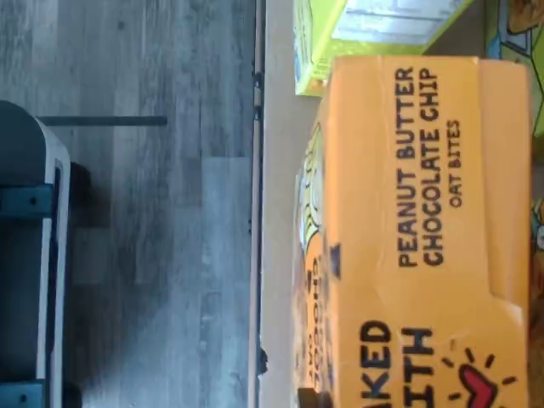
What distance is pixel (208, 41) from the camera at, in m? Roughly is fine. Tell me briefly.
That's 1.06 m.
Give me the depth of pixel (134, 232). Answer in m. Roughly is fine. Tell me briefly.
Somewhere near 1.01 m.
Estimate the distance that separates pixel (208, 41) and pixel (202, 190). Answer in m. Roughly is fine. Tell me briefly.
About 0.31 m, straight-line.
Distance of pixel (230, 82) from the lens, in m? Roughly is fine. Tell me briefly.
The depth is 1.05 m.
